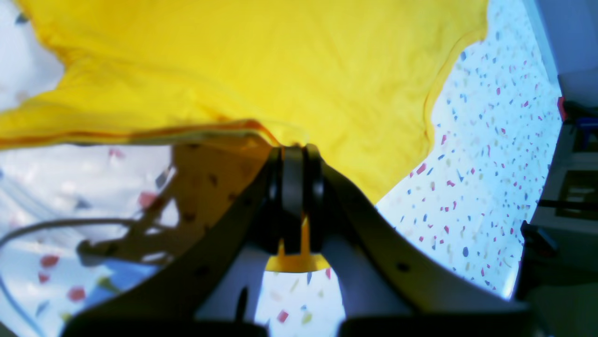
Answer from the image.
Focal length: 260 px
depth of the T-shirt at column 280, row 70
The T-shirt at column 280, row 70 has a depth from the camera of 8.0 inches.
